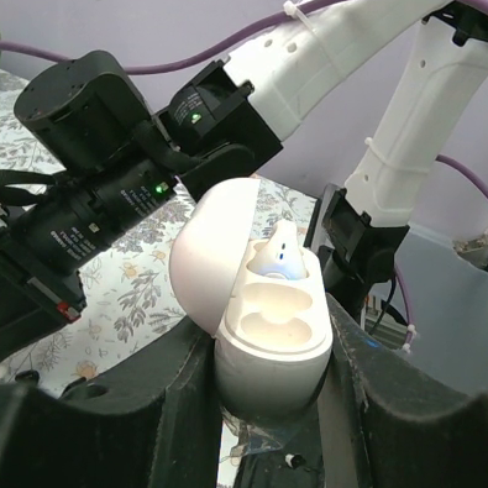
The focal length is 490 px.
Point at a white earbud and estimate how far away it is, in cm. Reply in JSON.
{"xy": [278, 260], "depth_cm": 12.2}
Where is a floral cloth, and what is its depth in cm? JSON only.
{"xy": [132, 307], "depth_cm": 49.5}
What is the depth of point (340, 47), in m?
0.34
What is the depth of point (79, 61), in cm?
30.9
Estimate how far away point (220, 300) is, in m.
0.10
